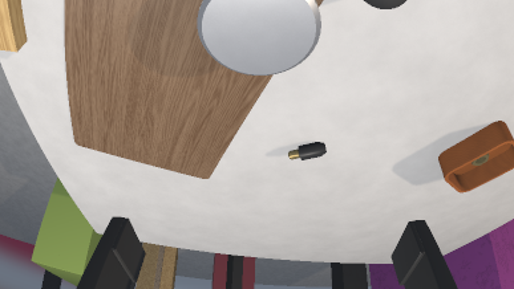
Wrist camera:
Is 20 centimeters more than the distance from the fingertips to the tray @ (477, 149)? Return a boolean.
false

Sideways move to line up with the block @ (3, 16), please. [centimeters] Number only. Count right as positive.
-23

Give me the side offset to the plug, measured from the fingertips. [centimeters] Number only. Use signs: + is right.
+4

How far across, left or right, is the spot at pixel (113, 27) from the jaws, in centimeters? Number only. Use signs: + is right.
-13

Find the distance between the can and the camera. [centimeters] Number only.
17

